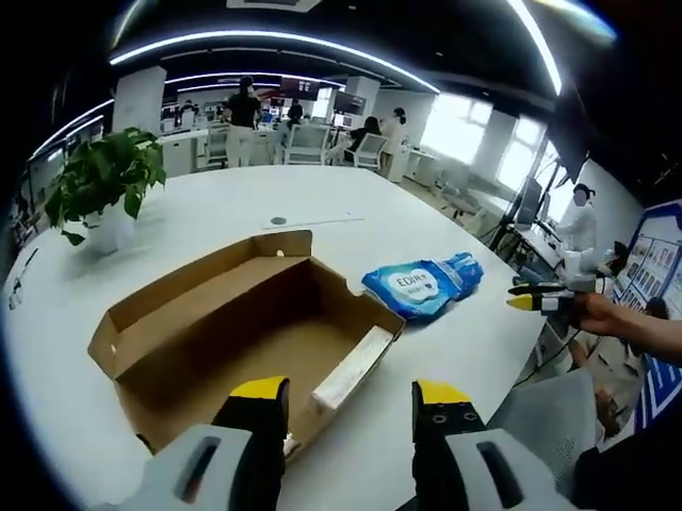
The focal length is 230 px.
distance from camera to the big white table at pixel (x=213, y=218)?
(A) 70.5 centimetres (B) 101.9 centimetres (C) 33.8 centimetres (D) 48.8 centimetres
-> D
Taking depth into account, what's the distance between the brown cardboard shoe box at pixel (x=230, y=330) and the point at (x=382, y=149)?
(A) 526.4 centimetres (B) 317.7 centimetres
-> B
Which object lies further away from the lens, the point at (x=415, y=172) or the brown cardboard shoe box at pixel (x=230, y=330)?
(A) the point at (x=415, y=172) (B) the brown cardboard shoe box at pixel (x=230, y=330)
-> A
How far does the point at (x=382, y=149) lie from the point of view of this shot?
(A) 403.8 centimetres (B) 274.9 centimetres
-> B
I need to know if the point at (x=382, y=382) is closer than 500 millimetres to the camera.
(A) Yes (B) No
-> A
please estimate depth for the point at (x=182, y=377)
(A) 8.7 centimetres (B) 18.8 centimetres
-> B
